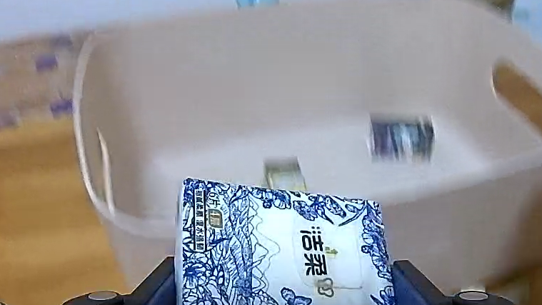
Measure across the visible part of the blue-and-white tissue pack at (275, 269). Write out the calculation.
True size ≈ 5.4 cm
Edges: (175, 265), (389, 274)
Apparent size = sqrt((389 - 175)^2 + (274 - 265)^2) = 214 px
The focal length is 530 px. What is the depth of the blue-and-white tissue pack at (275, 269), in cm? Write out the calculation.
Depth = focal length * true size / apparent size = 530 * 5.4 / 214 = 13.4 cm
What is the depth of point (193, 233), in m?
0.13
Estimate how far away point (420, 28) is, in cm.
40.7
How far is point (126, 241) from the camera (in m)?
0.20
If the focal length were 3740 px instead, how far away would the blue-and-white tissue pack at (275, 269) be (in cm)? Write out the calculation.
Depth = focal length * true size / apparent size = 3740 * 5.4 / 214 = 94.4 cm
